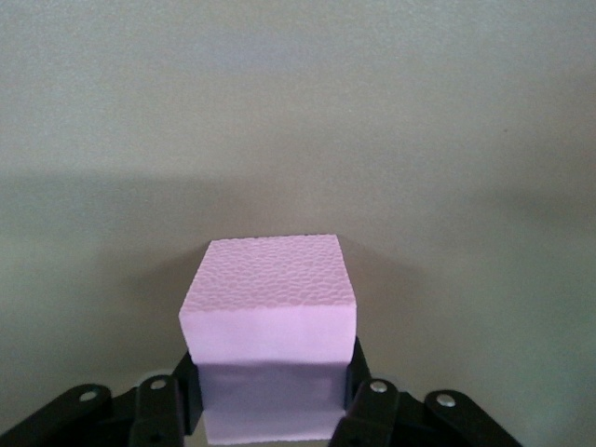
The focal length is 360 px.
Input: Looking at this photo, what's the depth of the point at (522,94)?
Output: About 16.3 centimeters.
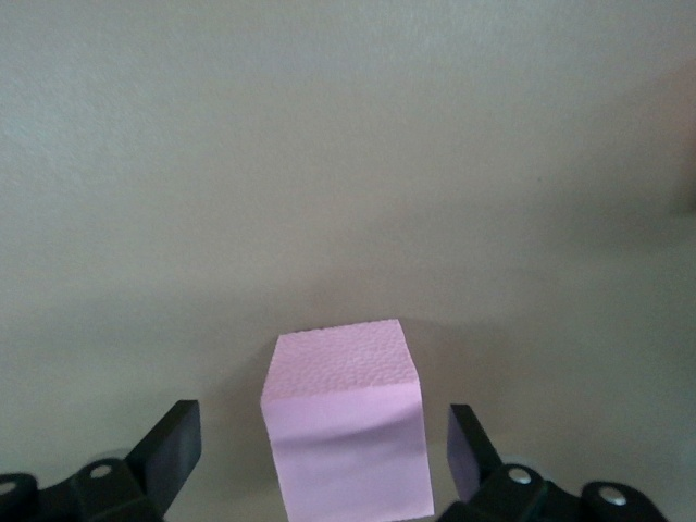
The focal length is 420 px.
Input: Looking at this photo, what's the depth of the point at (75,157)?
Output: About 19.1 centimeters.
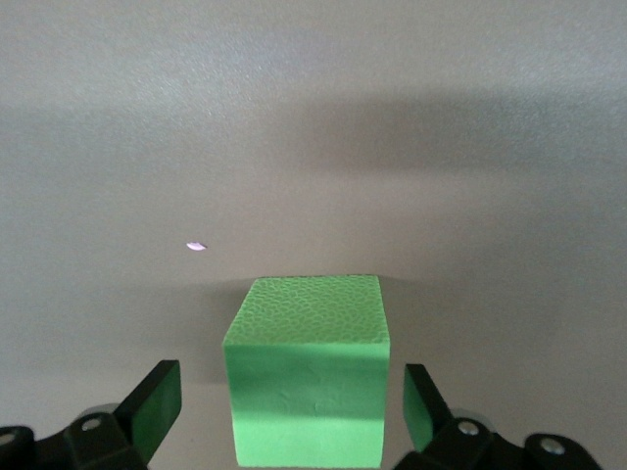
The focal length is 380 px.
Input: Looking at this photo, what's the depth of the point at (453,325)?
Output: About 19.3 centimeters.
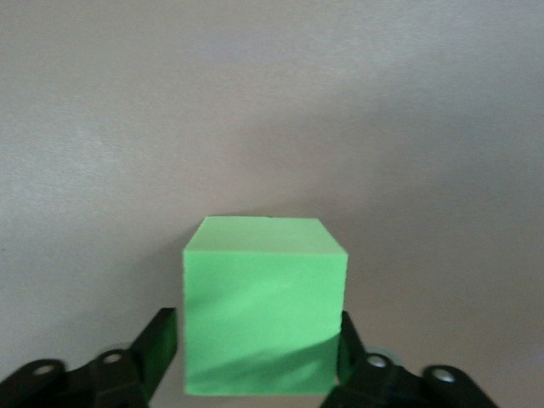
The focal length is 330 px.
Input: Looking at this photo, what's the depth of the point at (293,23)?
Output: About 16.0 centimeters.
